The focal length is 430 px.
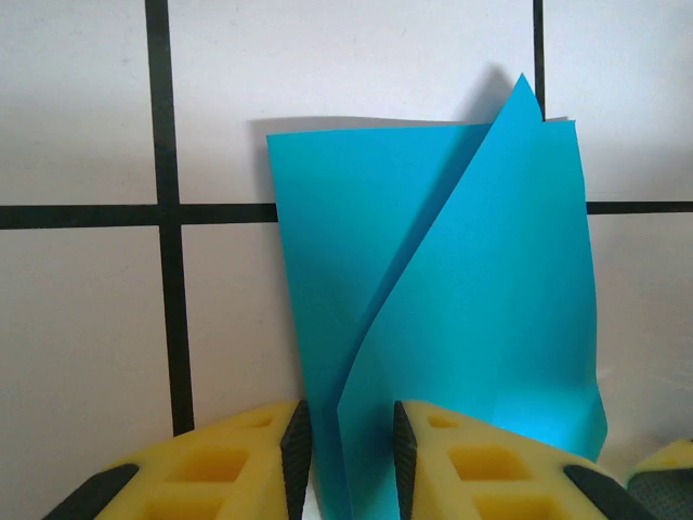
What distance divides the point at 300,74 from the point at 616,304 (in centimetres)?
12.3

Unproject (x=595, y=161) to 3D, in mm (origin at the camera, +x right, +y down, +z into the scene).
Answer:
(78, -31, 133)

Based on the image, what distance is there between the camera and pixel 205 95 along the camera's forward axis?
0.083 metres

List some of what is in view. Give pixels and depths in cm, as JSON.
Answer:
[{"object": "layered paper", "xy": [455, 294], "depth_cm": 10.5}]

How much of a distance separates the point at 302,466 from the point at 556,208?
9.5 cm

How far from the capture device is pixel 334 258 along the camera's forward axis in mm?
93

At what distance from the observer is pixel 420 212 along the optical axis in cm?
10.2

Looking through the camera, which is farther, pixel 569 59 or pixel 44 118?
pixel 569 59

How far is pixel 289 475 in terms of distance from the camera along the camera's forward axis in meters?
0.075

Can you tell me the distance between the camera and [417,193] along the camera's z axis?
0.101 metres

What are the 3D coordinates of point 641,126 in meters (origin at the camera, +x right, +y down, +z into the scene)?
(0.100, -0.046, 0.142)

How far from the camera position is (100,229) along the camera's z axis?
0.077 m

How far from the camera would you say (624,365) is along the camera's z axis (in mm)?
142

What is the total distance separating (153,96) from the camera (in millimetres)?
79

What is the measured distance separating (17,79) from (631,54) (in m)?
0.167

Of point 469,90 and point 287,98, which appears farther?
point 469,90

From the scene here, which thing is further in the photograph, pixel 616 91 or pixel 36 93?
pixel 616 91

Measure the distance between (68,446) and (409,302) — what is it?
0.239 ft
